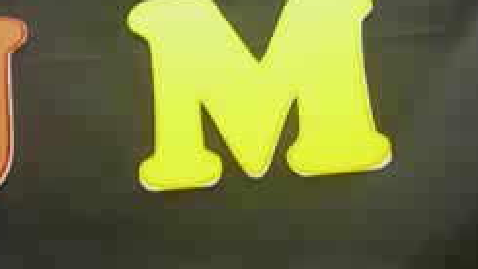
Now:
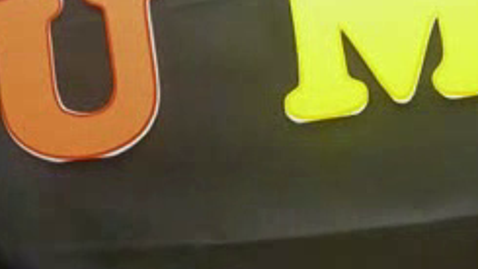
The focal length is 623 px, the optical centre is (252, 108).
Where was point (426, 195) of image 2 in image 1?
[272, 268]
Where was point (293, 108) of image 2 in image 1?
[147, 175]
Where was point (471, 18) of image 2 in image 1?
[328, 99]
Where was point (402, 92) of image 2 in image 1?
[256, 167]
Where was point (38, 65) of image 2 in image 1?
out of view
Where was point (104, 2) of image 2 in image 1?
out of view
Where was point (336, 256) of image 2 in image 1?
out of view
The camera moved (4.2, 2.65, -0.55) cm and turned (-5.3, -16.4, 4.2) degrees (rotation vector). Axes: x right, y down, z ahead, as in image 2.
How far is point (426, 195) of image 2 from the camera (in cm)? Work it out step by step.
In image 1: (272, 268)
Lens distortion: too large to triangulate
Depth ≈ 75.9 cm
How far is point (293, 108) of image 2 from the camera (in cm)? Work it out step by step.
In image 1: (147, 175)
Lens distortion: too large to triangulate
Depth ≈ 79.6 cm
